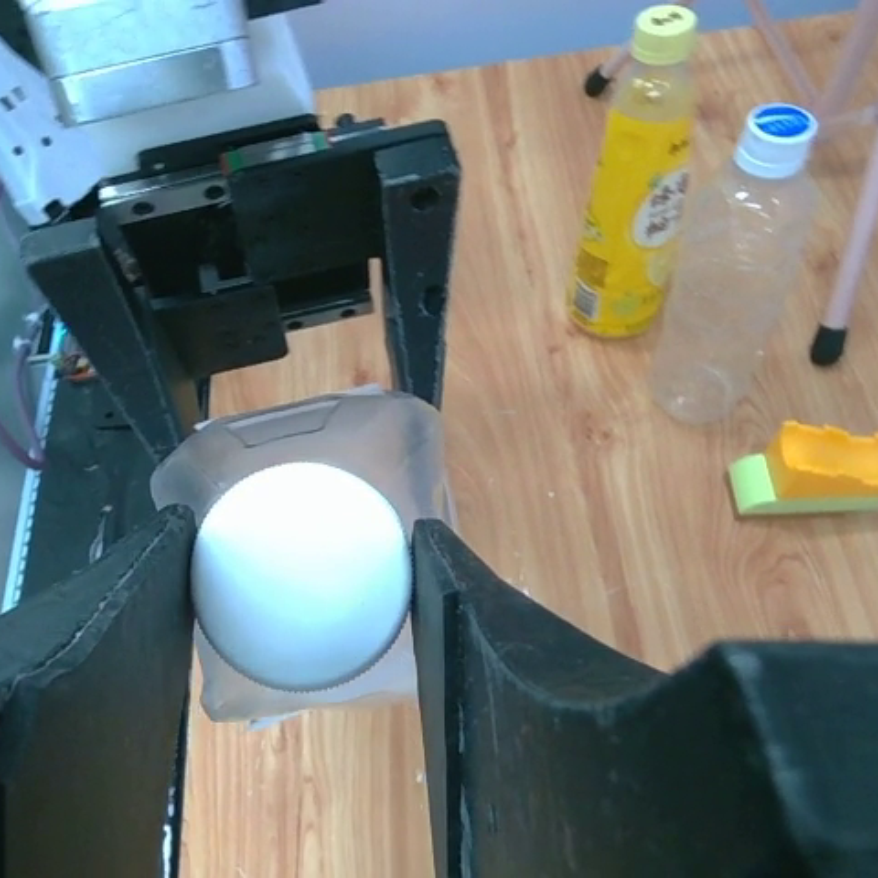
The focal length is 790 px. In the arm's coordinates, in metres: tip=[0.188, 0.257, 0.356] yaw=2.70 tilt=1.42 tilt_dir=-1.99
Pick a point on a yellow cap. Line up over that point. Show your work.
Yellow cap: at (668, 41)
Going straight down, the gripper lands at: (302, 529)
Gap right in the image ~ 0.161 m
Gap up in the image ~ 0.314 m
Image right, in the arm's axes = (cos(yaw), sin(yaw)) = (cos(2.70), sin(2.70)) = (-0.904, 0.427)
Image up, in the arm's axes = (-sin(yaw), cos(yaw)) = (-0.427, -0.904)
Move = gap right * image right + gap up * image up = 0.161 * (-0.904, 0.427) + 0.314 * (-0.427, -0.904) = (-0.280, -0.215) m
Target = tip + move = (0.188, 0.257) + (-0.280, -0.215) = (-0.092, 0.042) m
Distance to move = sqrt((-0.280)**2 + (-0.215)**2) = 0.353 m
Lined up before the move (within 0.02 m)? 0.353 >= 0.02, so no
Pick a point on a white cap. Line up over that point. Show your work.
White cap: at (780, 123)
Going straight down, the gripper lands at: (302, 529)
Gap right in the image ~ 0.201 m
Gap up in the image ~ 0.254 m
Image right, in the arm's axes = (cos(yaw), sin(yaw)) = (cos(2.70), sin(2.70)) = (-0.904, 0.427)
Image up, in the arm's axes = (-sin(yaw), cos(yaw)) = (-0.427, -0.904)
Move = gap right * image right + gap up * image up = 0.201 * (-0.904, 0.427) + 0.254 * (-0.427, -0.904) = (-0.290, -0.144) m
Target = tip + move = (0.188, 0.257) + (-0.290, -0.144) = (-0.102, 0.113) m
Distance to move = sqrt((-0.290)**2 + (-0.144)**2) = 0.324 m
Lined up before the move (within 0.02 m)? 0.324 >= 0.02, so no
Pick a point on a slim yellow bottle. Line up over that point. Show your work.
Slim yellow bottle: at (624, 260)
Going straight down, the gripper lands at: (302, 529)
Gap right in the image ~ 0.158 m
Gap up in the image ~ 0.290 m
Image right, in the arm's axes = (cos(yaw), sin(yaw)) = (cos(2.70), sin(2.70)) = (-0.904, 0.427)
Image up, in the arm's axes = (-sin(yaw), cos(yaw)) = (-0.427, -0.904)
Move = gap right * image right + gap up * image up = 0.158 * (-0.904, 0.427) + 0.290 * (-0.427, -0.904) = (-0.267, -0.195) m
Target = tip + move = (0.188, 0.257) + (-0.267, -0.195) = (-0.079, 0.062) m
Distance to move = sqrt((-0.267)**2 + (-0.195)**2) = 0.331 m
Lined up before the move (within 0.02 m)? 0.331 >= 0.02, so no
